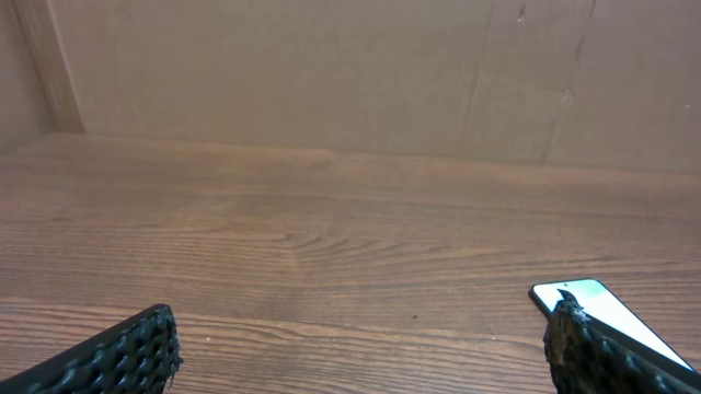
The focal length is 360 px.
What's the sideways correction so the jaws line up with the phone? No need to be exact.

Around 23 centimeters to the right.

How far in front of the end effector tip, along its axis, is the phone? No need to be exact.

Looks like 18 centimeters.

